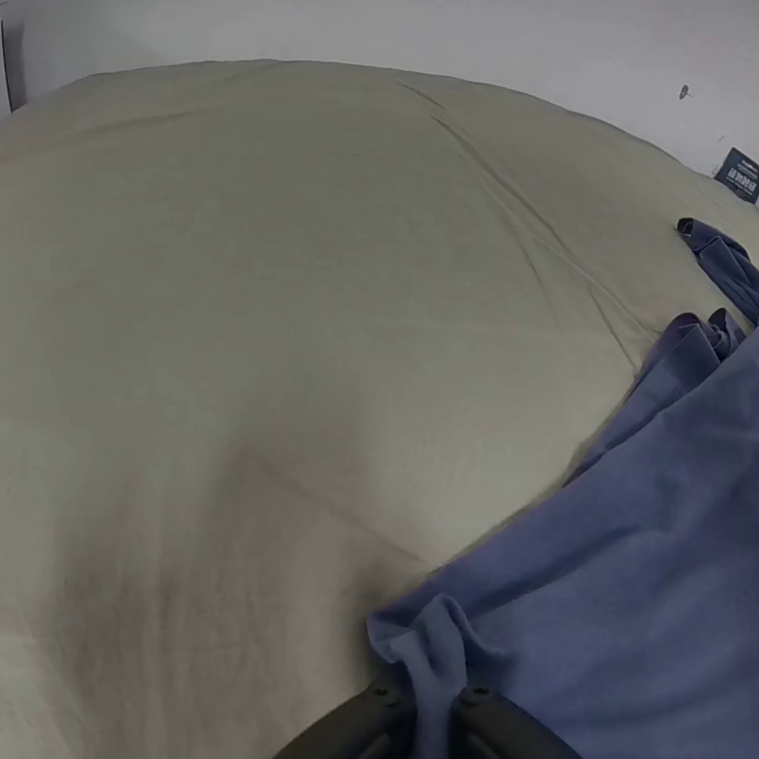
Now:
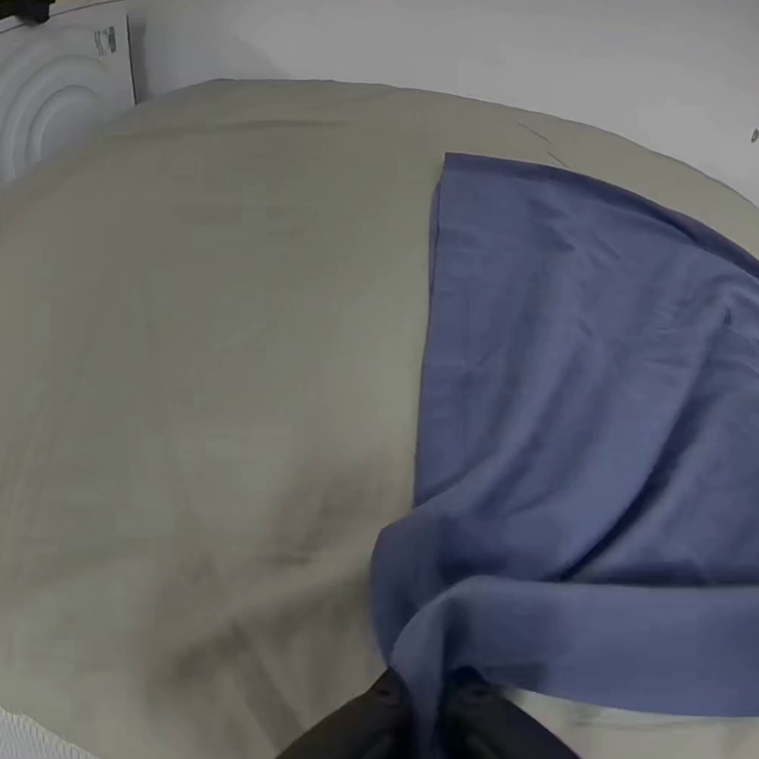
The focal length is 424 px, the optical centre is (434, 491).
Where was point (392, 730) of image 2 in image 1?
on the gripper
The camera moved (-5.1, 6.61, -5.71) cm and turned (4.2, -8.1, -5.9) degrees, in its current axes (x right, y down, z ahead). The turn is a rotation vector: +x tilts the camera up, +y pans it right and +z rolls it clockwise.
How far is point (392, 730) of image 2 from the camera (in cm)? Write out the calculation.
Match in image 1: it moves with the camera, so can't triangulate
Estimated depth ≈ 7.8 cm
